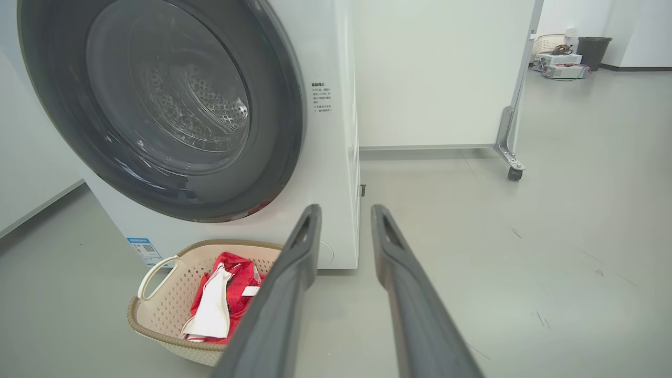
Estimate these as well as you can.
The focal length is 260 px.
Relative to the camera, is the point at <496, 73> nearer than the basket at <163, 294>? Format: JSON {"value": false}
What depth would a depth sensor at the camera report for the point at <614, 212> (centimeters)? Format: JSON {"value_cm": 75.6}
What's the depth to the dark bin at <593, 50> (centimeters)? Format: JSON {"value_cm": 245.0}
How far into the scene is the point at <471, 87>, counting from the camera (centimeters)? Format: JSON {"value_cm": 94.9}
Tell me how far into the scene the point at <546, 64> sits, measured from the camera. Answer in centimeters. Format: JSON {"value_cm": 252.7}
